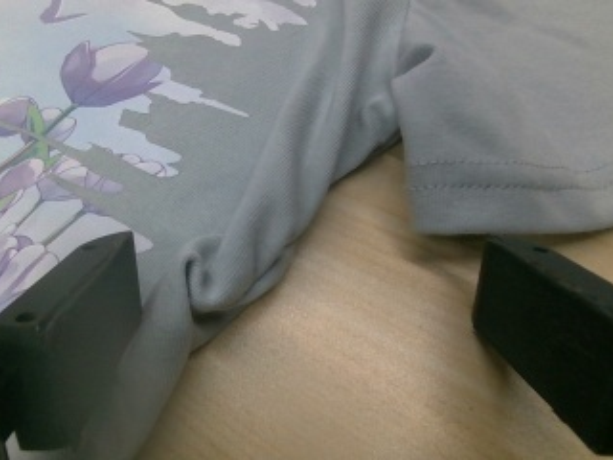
<question>The point at (301, 92) is how far from the camera? (in centimetres) Round it. Leave out the unit.</question>
<answer>12</answer>
<question>Quick one: depth of the shirt at (485, 94)? (in centimetres) Round it. Leave out the unit.</question>
<answer>11</answer>
<question>Now find how far the point at (301, 92) is from the shirt at (485, 94). (in centimetres) Round it. Leave out the unit.</question>
<answer>5</answer>
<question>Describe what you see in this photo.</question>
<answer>A grey short-sleeved shirt lies partly bunched up on a light wooden surface. The shirt has a printed design with pale purple tulips on its front. Two dark gripper fingers reach in from the lower left and right edges.</answer>
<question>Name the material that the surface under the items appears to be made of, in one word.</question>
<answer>Wood</answer>
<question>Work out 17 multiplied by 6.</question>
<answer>It is 102.</answer>
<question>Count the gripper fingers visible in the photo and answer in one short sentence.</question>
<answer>There are two gripper fingers visible.</answer>
<question>Pick the nearer of the point at (43, 271) and the point at (357, 68).</question>
<answer>point at (43, 271)</answer>
